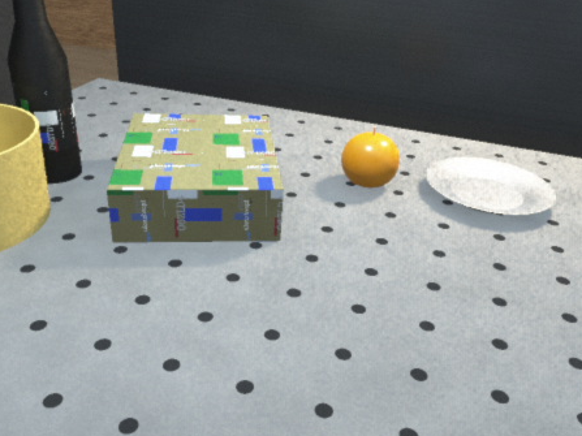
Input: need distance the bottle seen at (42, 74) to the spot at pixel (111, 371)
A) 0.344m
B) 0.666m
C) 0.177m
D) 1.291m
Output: A
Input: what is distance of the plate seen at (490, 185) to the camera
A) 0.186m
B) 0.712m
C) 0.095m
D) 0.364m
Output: B
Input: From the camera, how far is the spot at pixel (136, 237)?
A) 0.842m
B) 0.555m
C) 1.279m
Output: B
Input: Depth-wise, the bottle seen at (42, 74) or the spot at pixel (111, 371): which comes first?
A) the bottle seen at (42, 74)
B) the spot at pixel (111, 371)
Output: B
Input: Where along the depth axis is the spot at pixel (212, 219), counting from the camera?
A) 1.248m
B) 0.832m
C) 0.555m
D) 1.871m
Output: C
